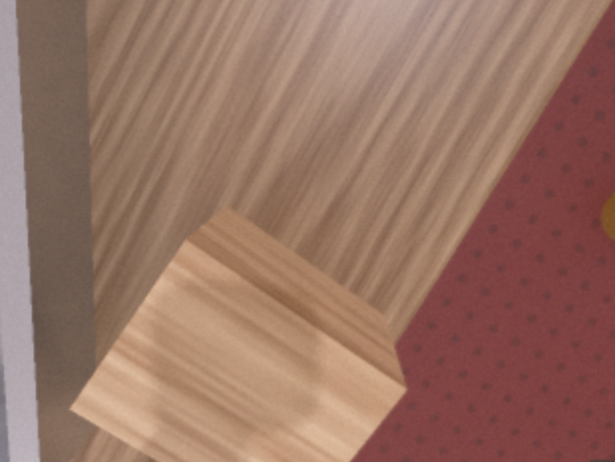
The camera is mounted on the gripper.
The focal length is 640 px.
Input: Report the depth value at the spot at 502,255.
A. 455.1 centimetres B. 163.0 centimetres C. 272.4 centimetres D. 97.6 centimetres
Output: D.
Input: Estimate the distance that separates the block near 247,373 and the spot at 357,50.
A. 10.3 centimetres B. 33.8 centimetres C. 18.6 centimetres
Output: A.
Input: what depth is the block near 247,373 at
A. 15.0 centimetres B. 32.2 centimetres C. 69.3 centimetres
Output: A.
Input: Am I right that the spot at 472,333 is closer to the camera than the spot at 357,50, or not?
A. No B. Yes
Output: A.
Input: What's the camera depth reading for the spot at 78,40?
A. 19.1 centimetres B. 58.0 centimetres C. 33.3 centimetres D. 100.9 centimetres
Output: A.
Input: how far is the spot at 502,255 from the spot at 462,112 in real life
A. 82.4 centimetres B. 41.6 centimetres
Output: A.
